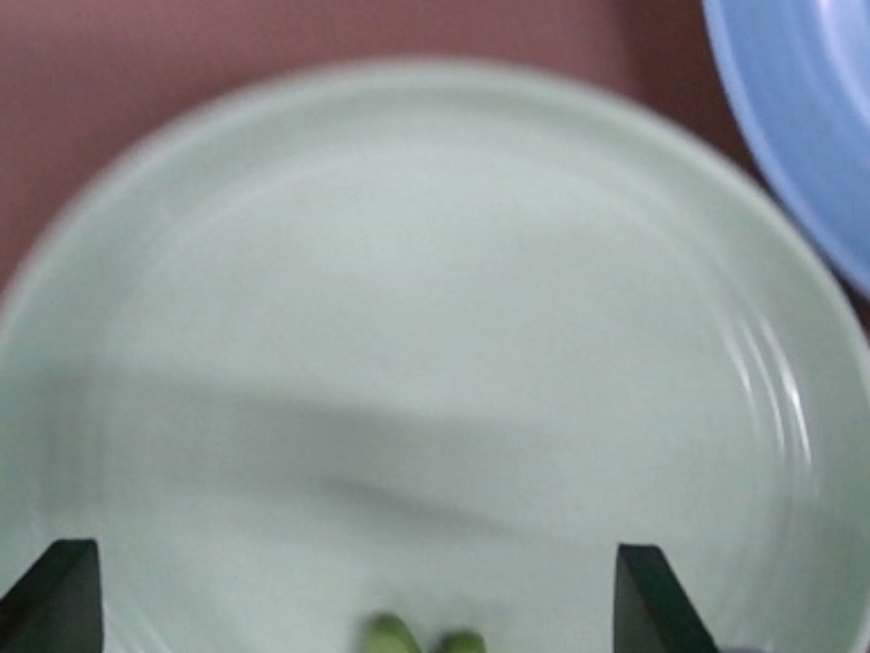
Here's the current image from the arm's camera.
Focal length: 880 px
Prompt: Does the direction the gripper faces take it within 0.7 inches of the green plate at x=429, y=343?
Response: no

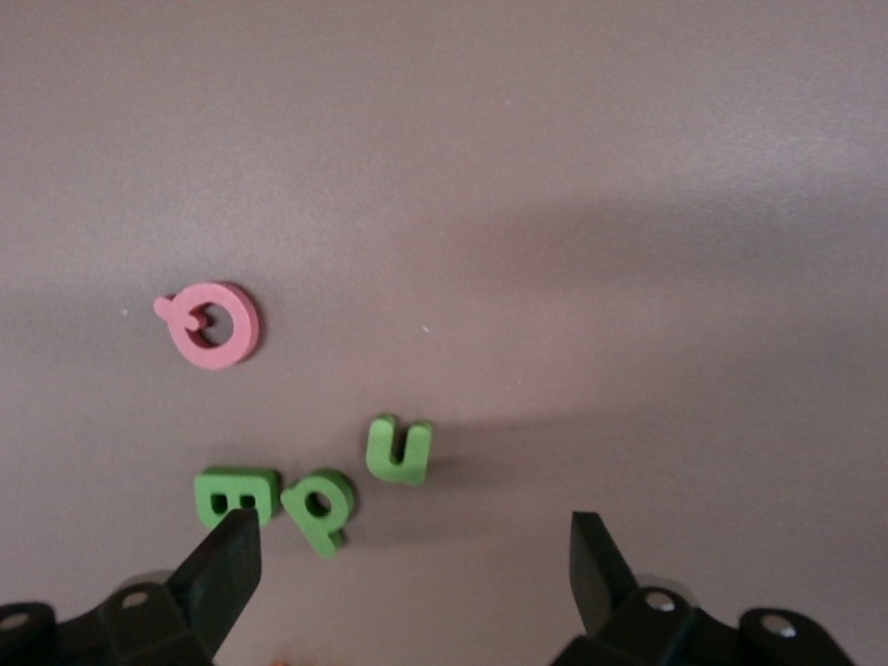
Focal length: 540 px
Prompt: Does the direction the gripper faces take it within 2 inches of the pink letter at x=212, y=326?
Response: no

